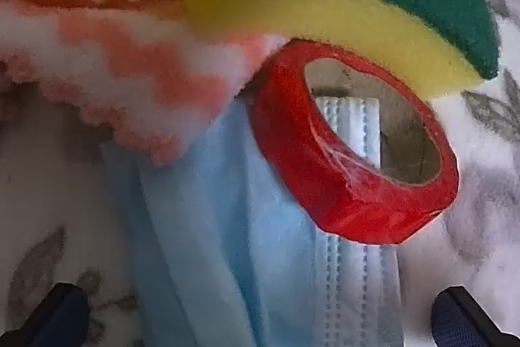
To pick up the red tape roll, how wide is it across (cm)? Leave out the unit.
5.4

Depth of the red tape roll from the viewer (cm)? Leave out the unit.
8.3

